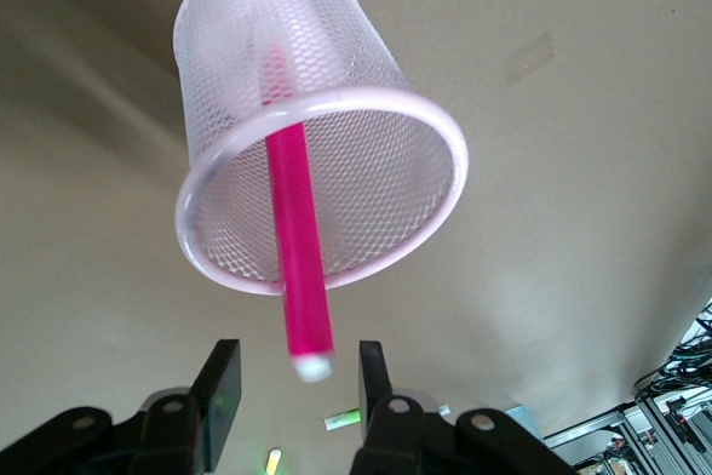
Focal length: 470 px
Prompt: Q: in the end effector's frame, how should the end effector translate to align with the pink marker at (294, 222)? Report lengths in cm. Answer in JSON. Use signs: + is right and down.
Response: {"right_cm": -0.1, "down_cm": -5.1}

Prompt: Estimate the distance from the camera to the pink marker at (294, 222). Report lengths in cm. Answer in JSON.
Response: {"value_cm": 16.5}

